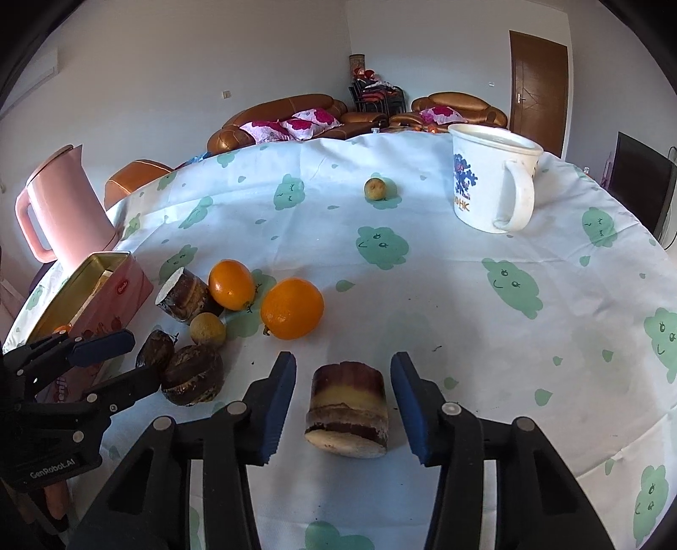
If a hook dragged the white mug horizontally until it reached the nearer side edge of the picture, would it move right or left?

right

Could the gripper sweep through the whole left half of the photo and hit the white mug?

no

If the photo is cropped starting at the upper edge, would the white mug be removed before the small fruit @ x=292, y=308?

yes

